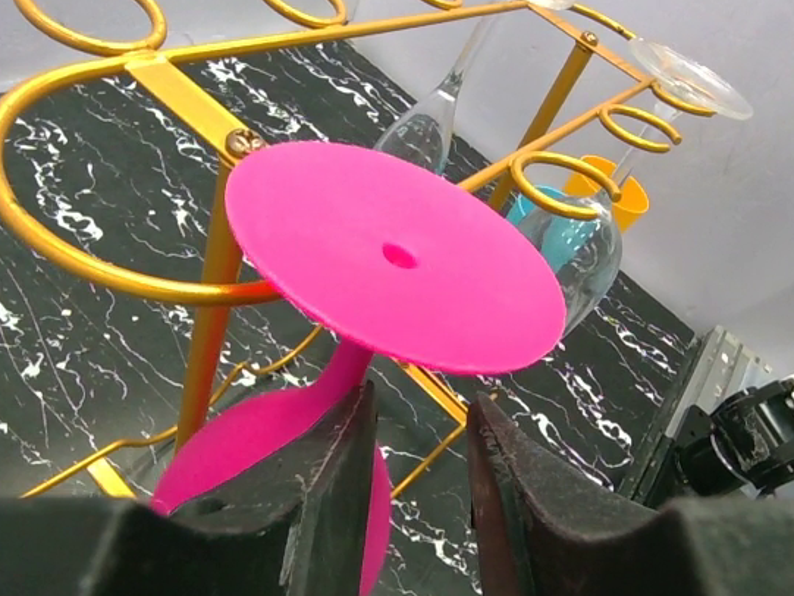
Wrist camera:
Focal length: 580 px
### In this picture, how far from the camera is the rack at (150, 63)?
The distance from the camera to the rack at (150, 63) is 14.2 centimeters.

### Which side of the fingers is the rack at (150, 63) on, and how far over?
The left/right displacement of the rack at (150, 63) relative to the tool tip is 6.7 centimeters to the left.

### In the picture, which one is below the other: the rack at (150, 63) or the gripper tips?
The gripper tips appear below the rack at (150, 63) in the picture.

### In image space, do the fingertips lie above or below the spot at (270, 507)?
The fingertips appear above the spot at (270, 507) in the image.

